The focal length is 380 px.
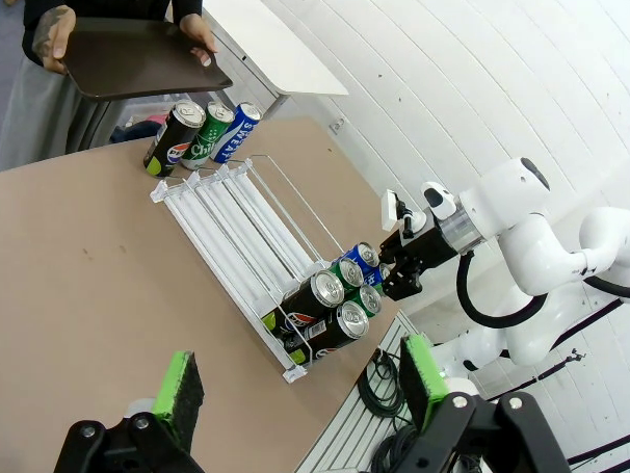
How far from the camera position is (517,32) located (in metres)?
1.491

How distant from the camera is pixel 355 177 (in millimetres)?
1116

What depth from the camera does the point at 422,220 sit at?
567 millimetres

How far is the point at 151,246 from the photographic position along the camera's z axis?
53.0 centimetres

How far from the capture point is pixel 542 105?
5.092ft

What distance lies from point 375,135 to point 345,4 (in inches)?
31.27

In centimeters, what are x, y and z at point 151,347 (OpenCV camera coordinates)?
(-21.4, 14.6, 44.8)

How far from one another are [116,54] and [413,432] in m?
1.093

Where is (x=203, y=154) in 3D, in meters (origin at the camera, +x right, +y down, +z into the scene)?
(-0.201, -0.148, 0.649)

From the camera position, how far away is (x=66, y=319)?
1.267 ft

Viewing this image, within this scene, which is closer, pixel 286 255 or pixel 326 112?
pixel 286 255

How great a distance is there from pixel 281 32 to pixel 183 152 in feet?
3.917

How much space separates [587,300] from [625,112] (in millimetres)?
1308

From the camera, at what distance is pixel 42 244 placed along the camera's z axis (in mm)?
408

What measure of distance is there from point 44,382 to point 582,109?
6.952 ft

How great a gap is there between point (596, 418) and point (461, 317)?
1.254 m

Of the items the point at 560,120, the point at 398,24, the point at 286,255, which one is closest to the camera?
the point at 286,255

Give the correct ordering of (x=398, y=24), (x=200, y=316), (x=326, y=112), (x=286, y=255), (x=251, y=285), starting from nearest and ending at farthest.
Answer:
(x=200, y=316), (x=251, y=285), (x=286, y=255), (x=398, y=24), (x=326, y=112)

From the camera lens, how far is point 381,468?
743 mm

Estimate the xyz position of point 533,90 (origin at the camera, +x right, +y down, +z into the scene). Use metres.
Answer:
(1.085, -0.718, 1.551)

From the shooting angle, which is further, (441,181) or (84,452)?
(441,181)

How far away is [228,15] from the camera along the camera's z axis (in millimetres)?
1250

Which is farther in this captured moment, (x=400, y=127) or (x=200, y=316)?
(x=400, y=127)
